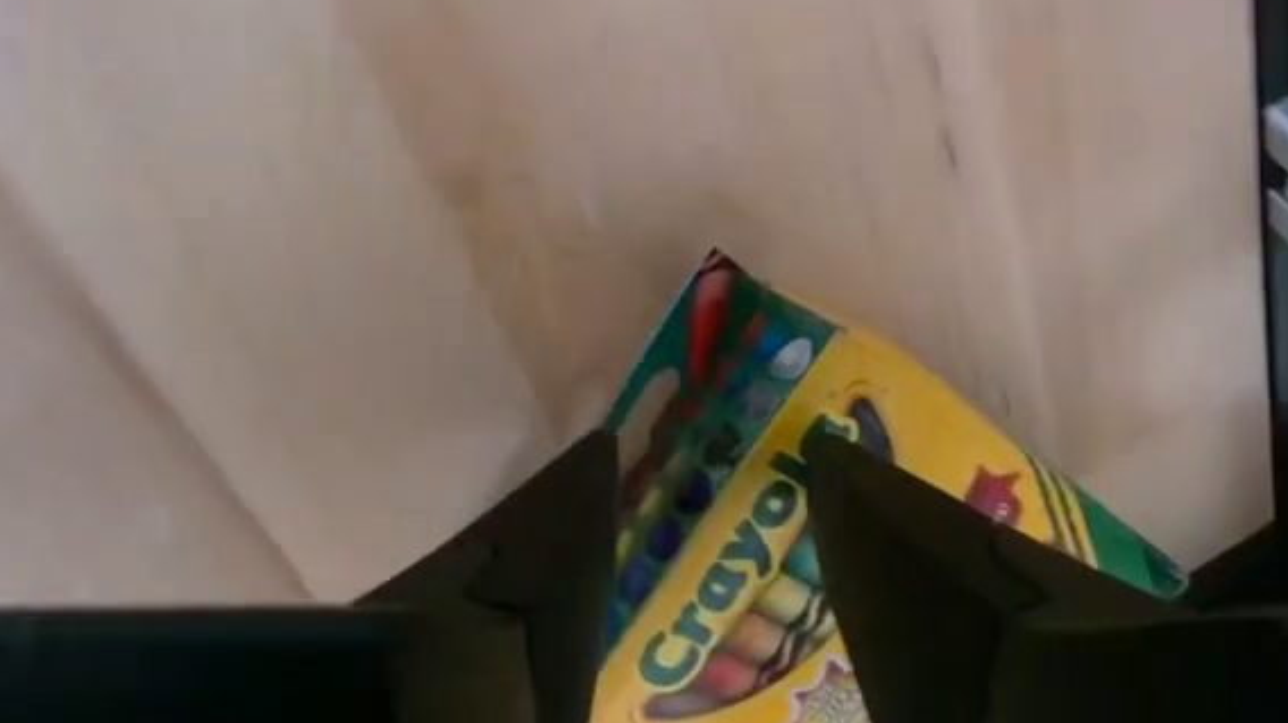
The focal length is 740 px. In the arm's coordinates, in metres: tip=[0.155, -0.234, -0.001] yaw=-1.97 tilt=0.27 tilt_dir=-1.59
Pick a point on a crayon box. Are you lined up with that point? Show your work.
Crayon box: at (776, 513)
Going straight down, the gripper lands at: (717, 469)
Error right in the picture ≈ 0.002 m
Error up in the picture ≈ 0.000 m
Picture right, in the arm's axes = (cos(yaw), sin(yaw)) = (cos(-1.97), sin(-1.97)) = (-0.389, -0.921)
Picture up, in the arm's axes = (-sin(yaw), cos(yaw)) = (0.921, -0.389)
Move = error right * picture right + error up * picture up = 0.002 * (-0.389, -0.921) + 0.000 * (0.921, -0.389) = (-0.001, -0.002) m
Target = tip + move = (0.155, -0.234) + (-0.001, -0.002) = (0.154, -0.236) m
Length of the move = sqrt((-0.001)^2 + (-0.002)^2) = 0.002 m
Lined up (within 0.02 m)? 0.002 < 0.02, so yes
